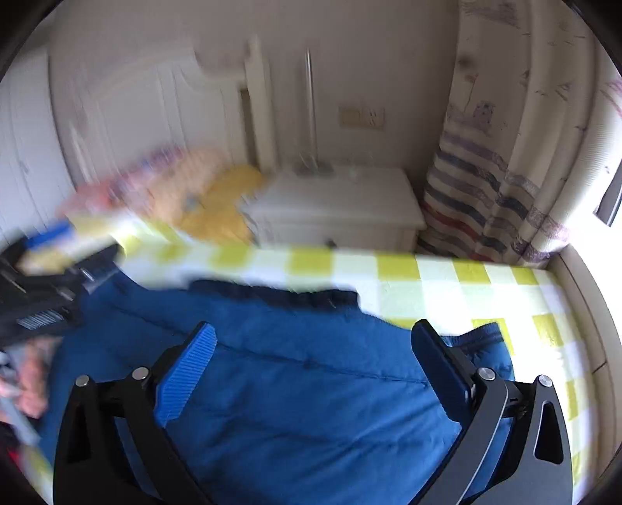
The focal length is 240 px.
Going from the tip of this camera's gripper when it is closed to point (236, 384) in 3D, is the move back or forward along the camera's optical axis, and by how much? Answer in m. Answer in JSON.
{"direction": "forward", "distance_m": 0.038}

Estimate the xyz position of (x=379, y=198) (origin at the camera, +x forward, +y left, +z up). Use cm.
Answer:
(72.4, -20.8, 18.6)

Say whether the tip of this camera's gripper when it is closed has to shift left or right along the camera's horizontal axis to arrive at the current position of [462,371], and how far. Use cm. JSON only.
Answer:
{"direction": "right", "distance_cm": 5.2}

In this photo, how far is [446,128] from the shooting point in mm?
561

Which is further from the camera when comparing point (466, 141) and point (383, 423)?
point (466, 141)

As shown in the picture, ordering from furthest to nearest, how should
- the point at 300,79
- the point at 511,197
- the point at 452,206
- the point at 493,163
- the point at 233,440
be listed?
the point at 300,79
the point at 452,206
the point at 493,163
the point at 511,197
the point at 233,440

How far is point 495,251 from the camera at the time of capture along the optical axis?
0.477 metres

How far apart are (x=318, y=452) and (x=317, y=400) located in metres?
0.042

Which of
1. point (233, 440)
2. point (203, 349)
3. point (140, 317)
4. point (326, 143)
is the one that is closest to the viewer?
point (203, 349)

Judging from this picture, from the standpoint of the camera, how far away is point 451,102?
0.502 meters

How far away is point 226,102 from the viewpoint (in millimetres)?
777

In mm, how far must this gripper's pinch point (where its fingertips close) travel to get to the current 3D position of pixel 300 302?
110

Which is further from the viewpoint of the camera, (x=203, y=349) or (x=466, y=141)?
(x=466, y=141)

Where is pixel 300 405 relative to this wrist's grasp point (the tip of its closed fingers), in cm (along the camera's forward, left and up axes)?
(2.6, 1.1, -7.5)

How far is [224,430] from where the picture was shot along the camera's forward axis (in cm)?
13.6

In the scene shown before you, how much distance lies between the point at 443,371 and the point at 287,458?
12.5cm

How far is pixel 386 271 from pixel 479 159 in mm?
509

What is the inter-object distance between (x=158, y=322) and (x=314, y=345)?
0.532ft

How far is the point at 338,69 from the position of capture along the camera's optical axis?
2.226 ft

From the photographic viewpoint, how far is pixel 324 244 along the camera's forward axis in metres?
0.734

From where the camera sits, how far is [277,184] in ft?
2.685

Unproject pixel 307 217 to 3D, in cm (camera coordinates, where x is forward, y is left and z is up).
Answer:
(67.8, 1.7, 11.3)

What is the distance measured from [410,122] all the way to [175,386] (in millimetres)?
1002

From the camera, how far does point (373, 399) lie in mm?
157

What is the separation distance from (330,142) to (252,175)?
1.109 feet

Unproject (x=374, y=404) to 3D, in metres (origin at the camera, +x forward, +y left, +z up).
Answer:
(0.153, -0.046, -0.112)

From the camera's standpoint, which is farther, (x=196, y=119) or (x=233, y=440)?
(x=196, y=119)
